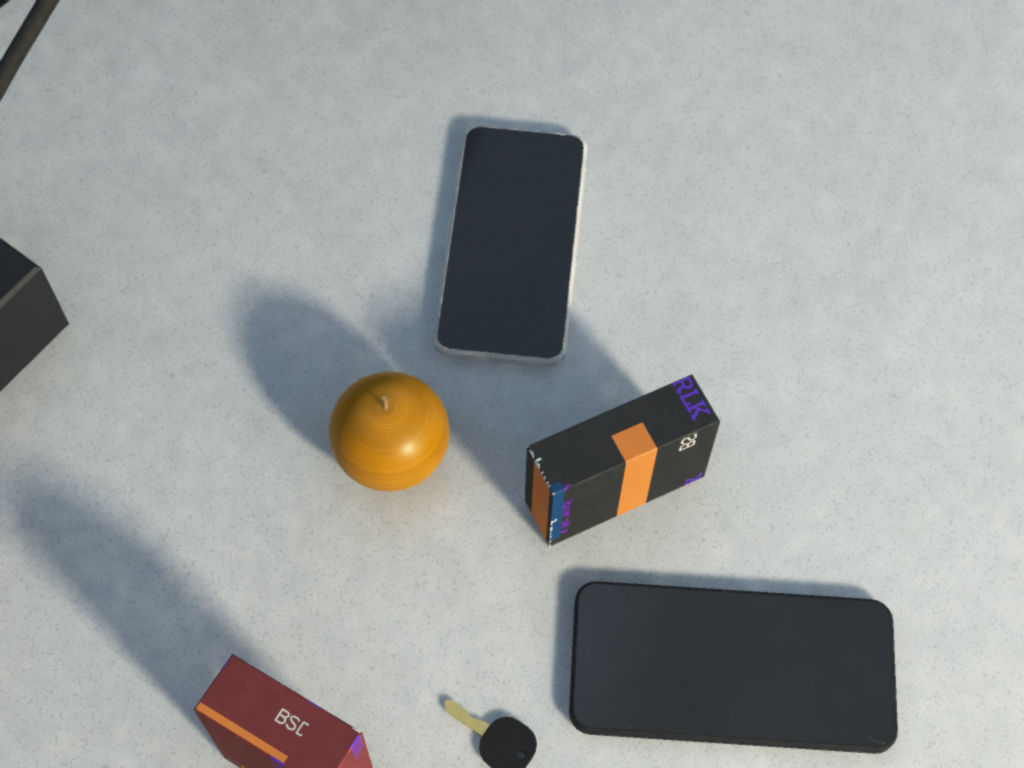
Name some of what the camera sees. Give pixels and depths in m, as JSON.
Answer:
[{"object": "phone", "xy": [512, 247], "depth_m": 0.875}, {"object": "box", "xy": [619, 459], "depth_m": 0.755}]

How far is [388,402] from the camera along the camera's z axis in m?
0.781

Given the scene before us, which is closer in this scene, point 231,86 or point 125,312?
point 125,312

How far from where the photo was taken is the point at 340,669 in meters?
0.779

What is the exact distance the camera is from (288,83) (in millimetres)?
933

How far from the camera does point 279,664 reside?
78.0cm

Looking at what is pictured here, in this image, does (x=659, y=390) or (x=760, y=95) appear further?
(x=760, y=95)

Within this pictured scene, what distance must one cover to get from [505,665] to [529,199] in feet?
0.857

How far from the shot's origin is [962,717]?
0.771 m

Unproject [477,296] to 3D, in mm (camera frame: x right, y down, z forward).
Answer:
(-18, -47, 862)

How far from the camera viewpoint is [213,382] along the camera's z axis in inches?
33.34

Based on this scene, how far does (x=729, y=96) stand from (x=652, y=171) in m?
0.070

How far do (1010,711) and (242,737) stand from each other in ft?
1.194

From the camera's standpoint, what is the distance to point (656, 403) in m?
0.768

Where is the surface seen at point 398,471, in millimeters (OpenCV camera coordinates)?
(-55, 42, 782)

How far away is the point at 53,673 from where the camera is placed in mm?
777

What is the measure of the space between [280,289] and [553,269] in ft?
0.484

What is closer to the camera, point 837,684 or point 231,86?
point 837,684
